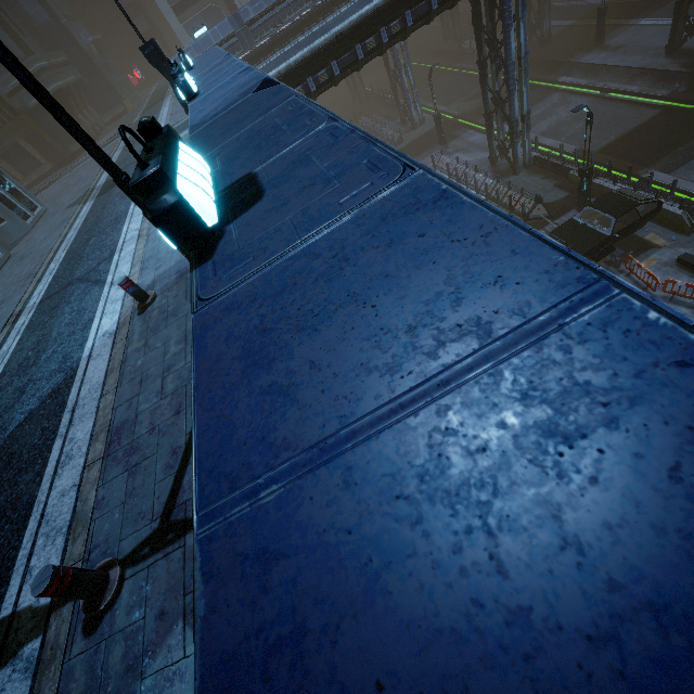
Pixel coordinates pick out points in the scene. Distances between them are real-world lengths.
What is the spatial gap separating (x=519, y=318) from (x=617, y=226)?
2014 centimetres

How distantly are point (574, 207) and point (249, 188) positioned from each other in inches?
916

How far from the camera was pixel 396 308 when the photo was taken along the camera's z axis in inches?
41.5

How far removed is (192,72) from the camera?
953 centimetres

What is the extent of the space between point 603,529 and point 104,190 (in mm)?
21062

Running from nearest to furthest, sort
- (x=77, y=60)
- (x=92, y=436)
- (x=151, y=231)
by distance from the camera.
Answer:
(x=92, y=436) → (x=151, y=231) → (x=77, y=60)

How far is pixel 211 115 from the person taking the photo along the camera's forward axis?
4.32 meters

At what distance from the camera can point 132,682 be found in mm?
2717

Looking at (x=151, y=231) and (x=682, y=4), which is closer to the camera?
(x=151, y=231)

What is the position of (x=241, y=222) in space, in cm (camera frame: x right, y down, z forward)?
(-59, -70, 195)

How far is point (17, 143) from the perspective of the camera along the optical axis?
31.5 meters

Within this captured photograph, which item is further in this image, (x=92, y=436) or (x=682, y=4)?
(x=682, y=4)

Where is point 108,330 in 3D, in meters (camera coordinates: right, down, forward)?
(-4.68, -0.33, 6.83)

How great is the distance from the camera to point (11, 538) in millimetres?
4352

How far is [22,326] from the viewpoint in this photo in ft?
30.4

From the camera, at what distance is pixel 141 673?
2.73 metres

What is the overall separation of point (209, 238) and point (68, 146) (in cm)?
4377

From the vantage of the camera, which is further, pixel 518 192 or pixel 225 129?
pixel 518 192

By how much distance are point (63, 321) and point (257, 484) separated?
9778 mm

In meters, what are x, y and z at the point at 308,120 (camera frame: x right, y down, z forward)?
(-0.28, -1.65, 2.53)

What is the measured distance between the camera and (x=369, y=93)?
144 ft

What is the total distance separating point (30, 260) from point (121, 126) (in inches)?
650

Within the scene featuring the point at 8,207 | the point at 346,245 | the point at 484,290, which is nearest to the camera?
the point at 484,290
